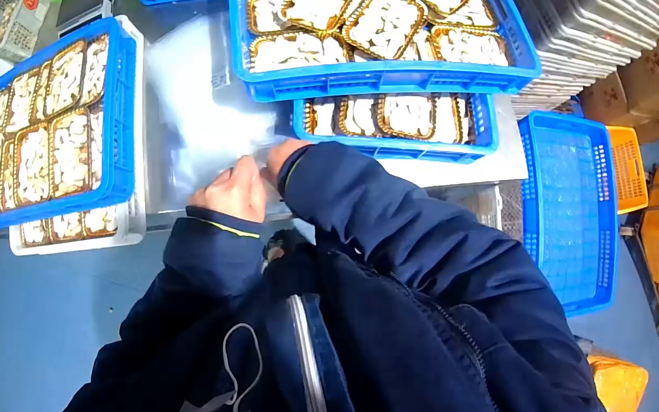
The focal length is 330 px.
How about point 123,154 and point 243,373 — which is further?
point 123,154

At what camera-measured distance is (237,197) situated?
34.5 cm

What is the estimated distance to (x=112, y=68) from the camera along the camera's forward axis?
495 mm

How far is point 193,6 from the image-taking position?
723 millimetres

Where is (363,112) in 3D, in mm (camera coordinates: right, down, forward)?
(75, -189, 657)

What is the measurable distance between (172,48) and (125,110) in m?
0.248

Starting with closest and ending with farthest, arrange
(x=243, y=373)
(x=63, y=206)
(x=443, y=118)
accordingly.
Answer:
(x=243, y=373), (x=63, y=206), (x=443, y=118)

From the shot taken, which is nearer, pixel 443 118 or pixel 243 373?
pixel 243 373

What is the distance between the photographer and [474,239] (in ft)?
1.015

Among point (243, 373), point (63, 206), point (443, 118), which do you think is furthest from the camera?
point (443, 118)

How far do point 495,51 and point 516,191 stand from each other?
609 mm

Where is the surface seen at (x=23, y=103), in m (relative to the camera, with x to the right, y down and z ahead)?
(-0.708, -0.267, 0.505)

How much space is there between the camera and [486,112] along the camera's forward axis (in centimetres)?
63.1

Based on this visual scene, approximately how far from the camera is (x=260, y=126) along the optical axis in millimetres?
671

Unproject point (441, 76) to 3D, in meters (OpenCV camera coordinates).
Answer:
(0.225, -0.242, 0.573)

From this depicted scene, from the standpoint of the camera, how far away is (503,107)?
2.388 ft

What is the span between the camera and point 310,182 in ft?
1.181

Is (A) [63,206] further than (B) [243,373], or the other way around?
(A) [63,206]

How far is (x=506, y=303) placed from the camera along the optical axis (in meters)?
0.247

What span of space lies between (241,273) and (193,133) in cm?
42.5

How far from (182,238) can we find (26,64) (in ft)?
2.427

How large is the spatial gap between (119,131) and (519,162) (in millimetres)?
905

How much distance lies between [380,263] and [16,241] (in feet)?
2.849
